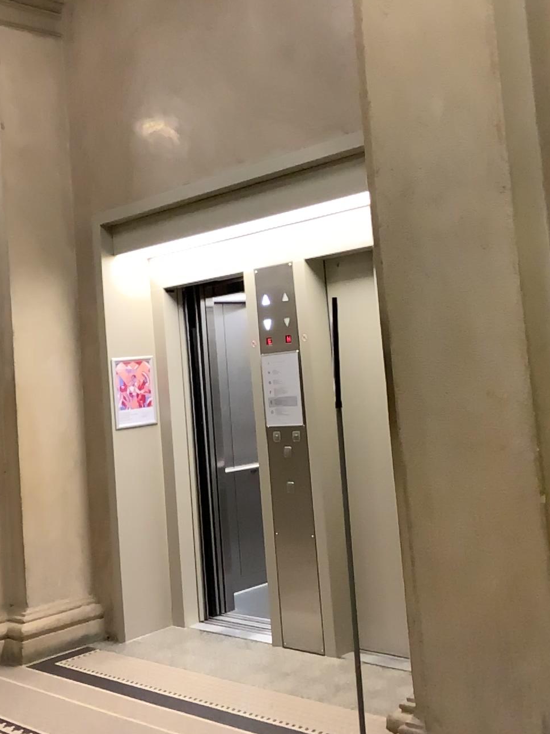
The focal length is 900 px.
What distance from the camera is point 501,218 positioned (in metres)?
2.79

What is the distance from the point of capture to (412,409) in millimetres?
3024

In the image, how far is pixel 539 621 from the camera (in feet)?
9.01

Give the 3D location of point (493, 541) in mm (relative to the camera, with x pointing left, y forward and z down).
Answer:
(-689, 2879, 548)

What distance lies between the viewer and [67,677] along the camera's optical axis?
511 centimetres

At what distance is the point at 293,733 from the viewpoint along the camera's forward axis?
403cm

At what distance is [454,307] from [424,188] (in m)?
0.41

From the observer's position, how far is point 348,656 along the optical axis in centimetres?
497

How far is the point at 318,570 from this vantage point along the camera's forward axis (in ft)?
16.4

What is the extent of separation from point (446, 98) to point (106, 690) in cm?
347

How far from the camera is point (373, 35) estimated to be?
3.05 m

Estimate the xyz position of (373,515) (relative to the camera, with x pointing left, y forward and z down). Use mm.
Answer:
(-527, 4859, 785)

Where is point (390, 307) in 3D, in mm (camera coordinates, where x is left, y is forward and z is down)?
(-399, 3088, -204)

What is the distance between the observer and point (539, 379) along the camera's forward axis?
2.77m
